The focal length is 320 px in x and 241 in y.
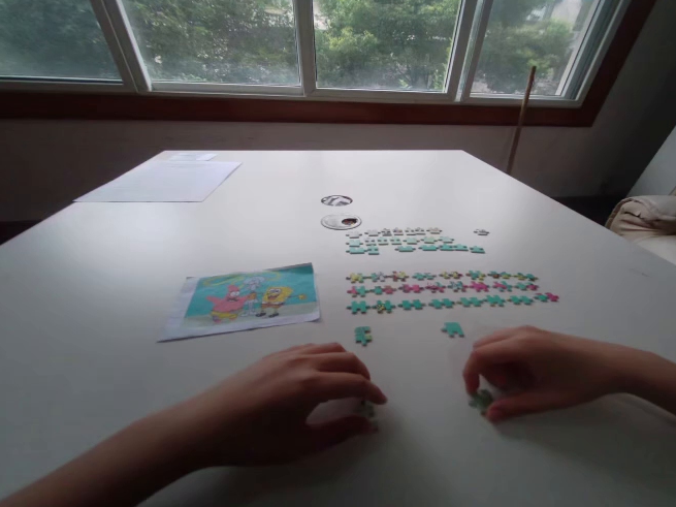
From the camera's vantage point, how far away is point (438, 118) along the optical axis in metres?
1.411

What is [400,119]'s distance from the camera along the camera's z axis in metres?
1.405

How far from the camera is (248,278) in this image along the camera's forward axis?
0.412 meters

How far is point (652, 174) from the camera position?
142.9cm

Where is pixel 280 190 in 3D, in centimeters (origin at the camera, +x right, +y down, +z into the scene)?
(-13.4, -20.7, 77.5)

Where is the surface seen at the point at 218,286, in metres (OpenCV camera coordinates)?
(-0.135, 0.046, 0.401)

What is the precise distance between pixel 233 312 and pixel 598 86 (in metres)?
2.313

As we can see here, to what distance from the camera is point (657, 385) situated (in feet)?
0.688

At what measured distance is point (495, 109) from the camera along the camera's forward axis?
1.417 metres

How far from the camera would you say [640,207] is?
1.179 metres

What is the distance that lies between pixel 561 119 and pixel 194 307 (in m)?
2.095

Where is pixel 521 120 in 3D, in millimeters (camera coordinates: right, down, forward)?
(983, -945, 1476)

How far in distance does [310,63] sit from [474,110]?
826mm

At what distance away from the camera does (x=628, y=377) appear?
0.703 ft

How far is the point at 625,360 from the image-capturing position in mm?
216
